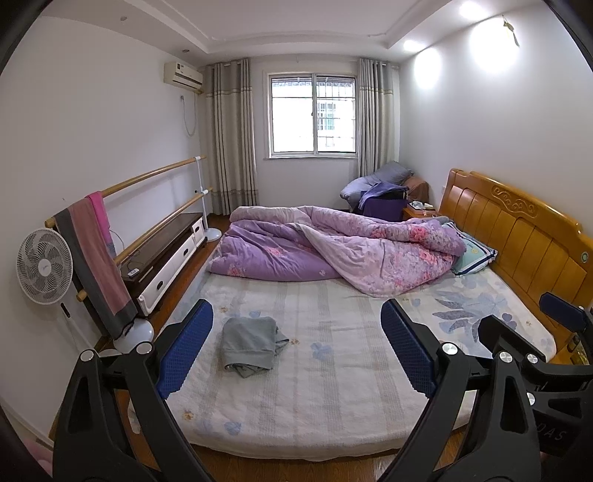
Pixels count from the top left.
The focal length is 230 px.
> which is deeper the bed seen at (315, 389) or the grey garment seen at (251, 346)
The grey garment
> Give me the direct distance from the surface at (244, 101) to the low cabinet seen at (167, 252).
Approximately 8.2 feet
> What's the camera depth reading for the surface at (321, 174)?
Approximately 11.5 feet
